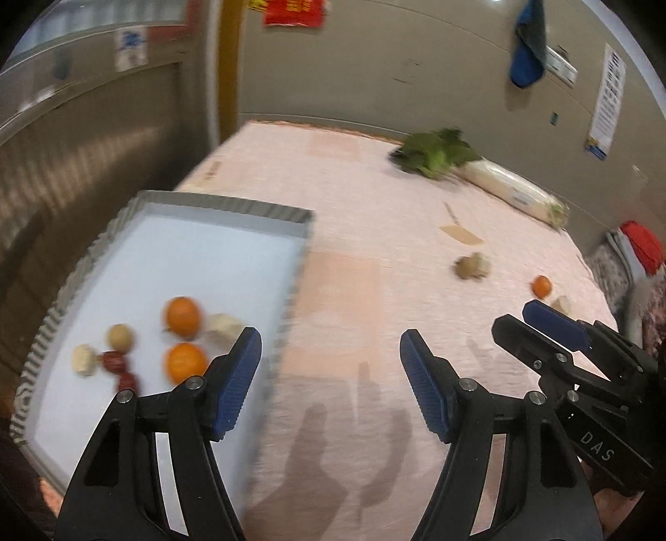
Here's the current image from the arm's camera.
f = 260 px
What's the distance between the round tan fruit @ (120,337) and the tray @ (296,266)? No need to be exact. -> 18 cm
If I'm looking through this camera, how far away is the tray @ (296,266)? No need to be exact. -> 25 cm
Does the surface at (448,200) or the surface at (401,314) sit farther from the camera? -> the surface at (448,200)
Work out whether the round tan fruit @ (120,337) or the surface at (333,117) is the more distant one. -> the surface at (333,117)
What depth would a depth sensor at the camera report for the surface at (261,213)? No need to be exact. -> 26 cm
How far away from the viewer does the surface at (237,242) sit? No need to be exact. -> 26 cm
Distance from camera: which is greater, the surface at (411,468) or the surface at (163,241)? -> the surface at (163,241)
